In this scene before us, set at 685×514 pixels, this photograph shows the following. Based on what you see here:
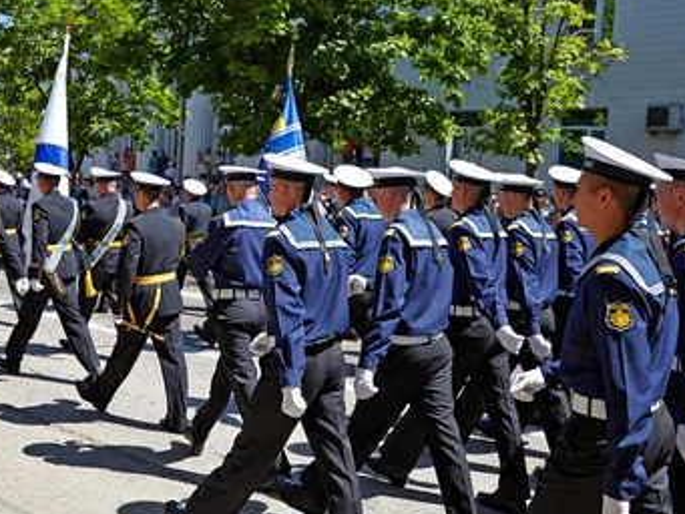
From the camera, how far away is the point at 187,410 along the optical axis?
7.93 meters

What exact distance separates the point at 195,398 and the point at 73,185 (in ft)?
54.1

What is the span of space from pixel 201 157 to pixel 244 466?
29.0 m

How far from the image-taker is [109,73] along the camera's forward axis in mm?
19904

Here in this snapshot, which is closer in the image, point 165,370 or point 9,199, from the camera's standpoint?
point 165,370

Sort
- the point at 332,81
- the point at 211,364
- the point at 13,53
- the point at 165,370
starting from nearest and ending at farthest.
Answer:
the point at 165,370 → the point at 211,364 → the point at 332,81 → the point at 13,53

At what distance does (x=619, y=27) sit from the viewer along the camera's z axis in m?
20.8

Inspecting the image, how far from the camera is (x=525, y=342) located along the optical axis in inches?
258

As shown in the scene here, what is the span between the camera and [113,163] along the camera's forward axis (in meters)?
36.1

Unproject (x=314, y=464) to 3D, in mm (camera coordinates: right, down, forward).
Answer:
(-181, 1281, 5658)

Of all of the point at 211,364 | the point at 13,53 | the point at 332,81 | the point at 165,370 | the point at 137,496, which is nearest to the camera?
the point at 137,496

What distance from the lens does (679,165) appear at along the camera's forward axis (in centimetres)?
474

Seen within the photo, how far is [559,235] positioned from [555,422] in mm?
3127

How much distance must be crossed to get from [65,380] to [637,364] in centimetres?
684

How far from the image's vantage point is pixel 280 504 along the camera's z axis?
19.4 ft

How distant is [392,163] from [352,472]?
2106cm

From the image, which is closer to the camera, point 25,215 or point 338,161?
point 25,215

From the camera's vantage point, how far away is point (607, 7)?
2110 centimetres

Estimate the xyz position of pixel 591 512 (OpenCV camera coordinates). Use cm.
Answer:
(91, 94, 349)

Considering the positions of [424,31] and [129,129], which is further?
[129,129]

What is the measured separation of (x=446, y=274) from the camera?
5.33 m

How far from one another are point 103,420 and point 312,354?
3538mm

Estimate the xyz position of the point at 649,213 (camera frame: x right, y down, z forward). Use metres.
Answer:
(1.37, -0.20, 4.22)
